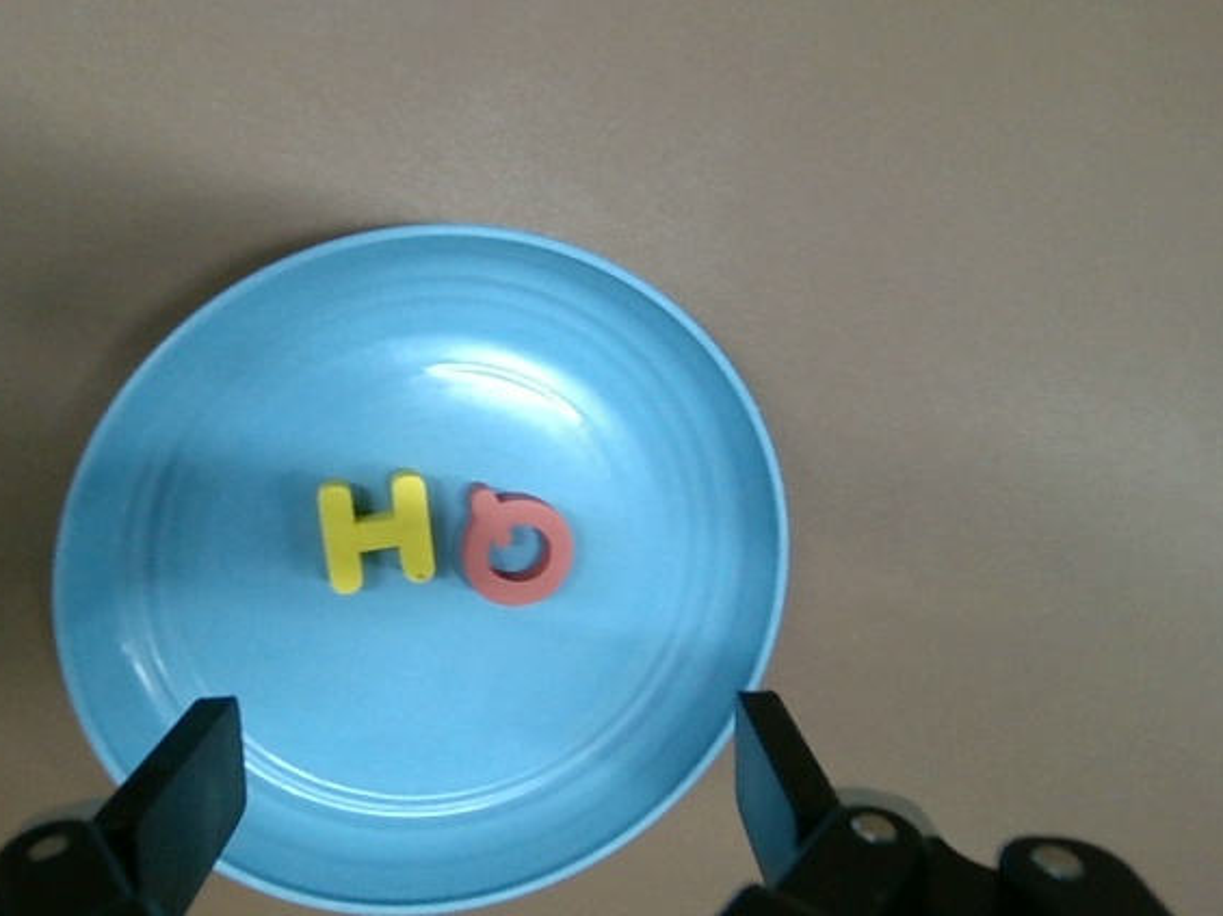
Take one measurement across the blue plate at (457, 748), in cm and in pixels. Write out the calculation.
True size ≈ 19.4 cm
Opposite edges: (165, 345), (686, 789)
Apparent size = √((686 − 165)² + (789 − 345)²) = 685 px
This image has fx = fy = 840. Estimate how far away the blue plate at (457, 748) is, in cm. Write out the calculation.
Depth = focal length × true size / apparent size = 840 × 19.4 / 685 = 23.8 cm
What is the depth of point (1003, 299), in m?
0.279
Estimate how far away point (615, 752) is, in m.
0.262
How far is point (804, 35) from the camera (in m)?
0.248
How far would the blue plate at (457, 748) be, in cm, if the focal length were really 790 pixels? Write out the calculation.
Depth = focal length × true size / apparent size = 790 × 19.4 / 685 = 22.4 cm
